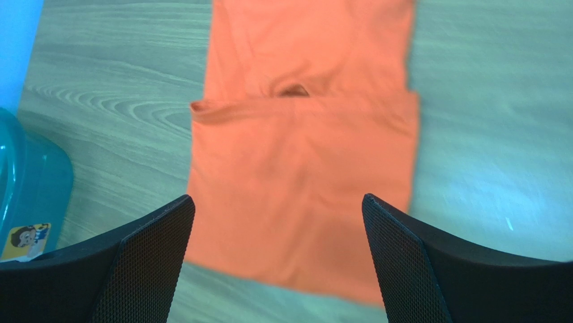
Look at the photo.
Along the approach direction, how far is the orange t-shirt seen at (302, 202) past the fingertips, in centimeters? About 6.7 cm.
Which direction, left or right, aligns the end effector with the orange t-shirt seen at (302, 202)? Hmm, right.
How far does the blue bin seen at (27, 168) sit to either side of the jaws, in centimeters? 29.8 cm left, roughly.
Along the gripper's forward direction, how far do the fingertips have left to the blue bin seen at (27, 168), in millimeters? 133 mm along the approach axis.
